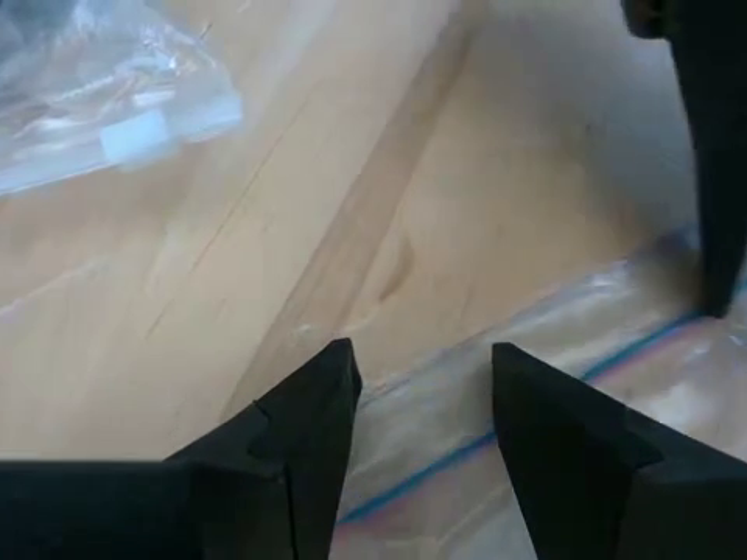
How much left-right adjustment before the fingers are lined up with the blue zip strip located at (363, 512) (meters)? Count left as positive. 0.011
